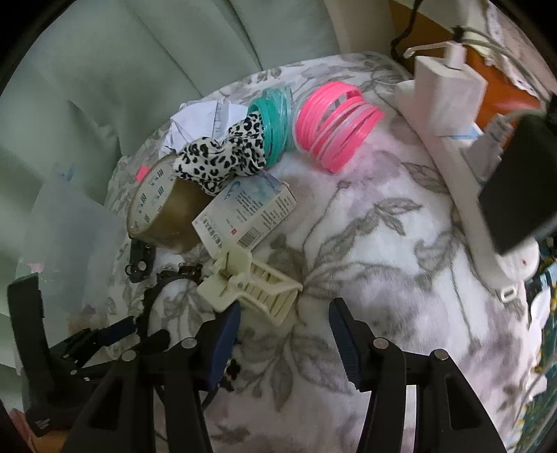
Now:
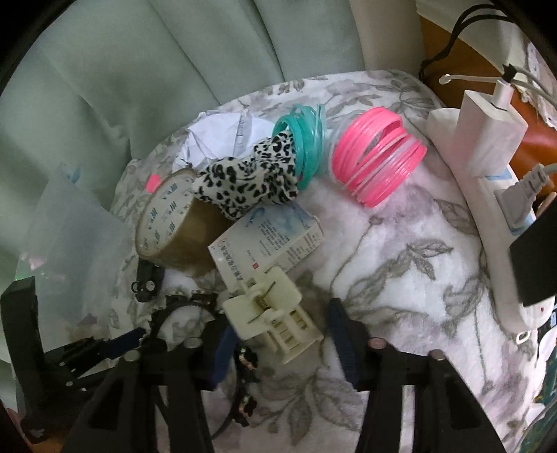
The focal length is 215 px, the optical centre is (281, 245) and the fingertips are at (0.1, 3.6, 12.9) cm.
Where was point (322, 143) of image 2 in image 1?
[287, 118]
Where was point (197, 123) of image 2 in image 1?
[178, 112]
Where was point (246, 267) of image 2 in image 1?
[225, 234]
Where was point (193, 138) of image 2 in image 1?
[175, 126]
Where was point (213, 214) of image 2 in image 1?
[194, 191]
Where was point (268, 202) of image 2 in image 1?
[241, 174]
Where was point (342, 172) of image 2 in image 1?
[304, 140]
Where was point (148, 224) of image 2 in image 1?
[139, 208]
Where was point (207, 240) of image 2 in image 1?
[190, 215]
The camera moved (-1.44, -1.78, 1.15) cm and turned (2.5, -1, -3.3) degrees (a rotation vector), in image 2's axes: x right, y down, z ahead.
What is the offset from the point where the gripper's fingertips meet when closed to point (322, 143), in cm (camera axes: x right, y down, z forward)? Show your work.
Match in image 1: (287, 118)
Lens distortion: noticeable, but triangulation still works here
Corrected for the turn = (287, 118) rotated by (-2.5, 1, 3.3) degrees = (297, 131)
Parallax in x = 297 − 322 = -25 px
Pixels from centre = 297 − 281 = 16 px
Depth = (focal length × move right − pixels from centre × move ahead) ÷ parallax = (215 × (-1.44) − 16 × 1.15) ÷ (-25) = (-309.6 − 18.4) ÷ (-25) = -328 ÷ (-25) = 13.1 cm
Right of the camera ≈ 2.7 cm
Down from the camera ≈ -6.8 cm
Offset = (right, down, depth) − fingertips = (2.7, -6.8, 13.1) − (0.1, 3.6, 12.9) = (2.6, -10.4, 0.2) cm
Between the fingers? no
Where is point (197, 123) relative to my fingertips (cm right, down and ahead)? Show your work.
Match in image 1: (178, 112)
Lens distortion: too large to triangulate
Depth ≈ 14.7 cm
Right of the camera ≈ -7.0 cm
Down from the camera ≈ -10.1 cm
Offset = (right, down, depth) − fingertips = (-7.0, -10.1, 14.7) − (0.1, 3.6, 12.9) = (-7.1, -13.7, 1.8) cm
Between the fingers? no
